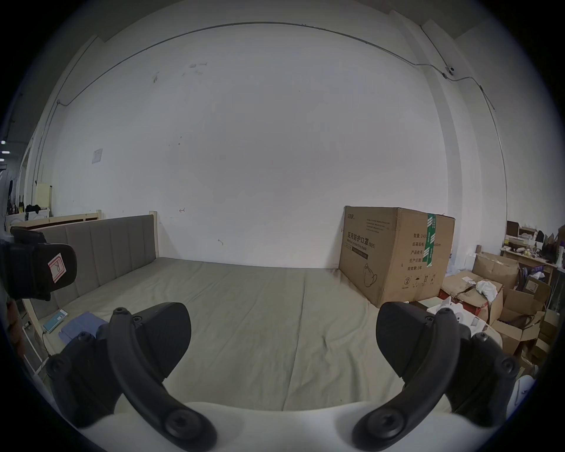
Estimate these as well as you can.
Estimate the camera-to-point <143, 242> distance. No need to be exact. About 0.94 m.
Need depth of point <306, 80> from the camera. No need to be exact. About 1.07 m.
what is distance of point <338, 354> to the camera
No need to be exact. About 0.41 m.
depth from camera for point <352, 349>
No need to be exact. About 0.42 m.
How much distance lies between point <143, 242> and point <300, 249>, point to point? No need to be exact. About 1.17 m.
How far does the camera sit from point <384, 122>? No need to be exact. About 1.13 m.
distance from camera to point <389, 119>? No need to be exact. About 1.13 m.
